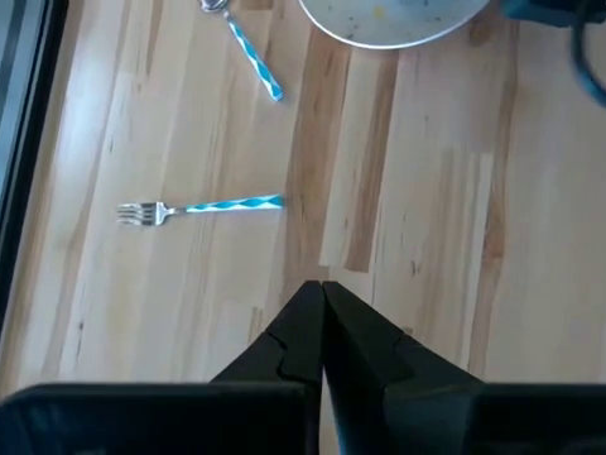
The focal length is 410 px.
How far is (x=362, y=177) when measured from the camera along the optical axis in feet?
1.214

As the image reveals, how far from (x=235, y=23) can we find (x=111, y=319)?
1.100ft

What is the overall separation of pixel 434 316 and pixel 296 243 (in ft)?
0.445

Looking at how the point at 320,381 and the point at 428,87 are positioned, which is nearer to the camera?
the point at 320,381

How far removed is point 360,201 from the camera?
368 mm

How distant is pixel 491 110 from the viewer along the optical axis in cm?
34.8

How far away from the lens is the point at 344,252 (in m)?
0.367

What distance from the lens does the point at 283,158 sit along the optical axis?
1.291 feet

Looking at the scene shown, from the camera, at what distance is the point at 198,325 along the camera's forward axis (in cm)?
39.6

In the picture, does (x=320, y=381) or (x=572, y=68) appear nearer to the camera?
(x=320, y=381)

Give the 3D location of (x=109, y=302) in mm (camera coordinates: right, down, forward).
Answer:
(-207, 80, 427)

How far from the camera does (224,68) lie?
423mm

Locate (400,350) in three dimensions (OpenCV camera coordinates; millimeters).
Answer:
(16, 21, 69)

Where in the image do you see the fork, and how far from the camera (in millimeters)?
(200,207), 406 millimeters

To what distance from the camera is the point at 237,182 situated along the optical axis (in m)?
0.403

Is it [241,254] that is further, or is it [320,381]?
[241,254]

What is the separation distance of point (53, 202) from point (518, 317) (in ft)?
1.607

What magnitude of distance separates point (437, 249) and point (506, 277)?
2.24 inches
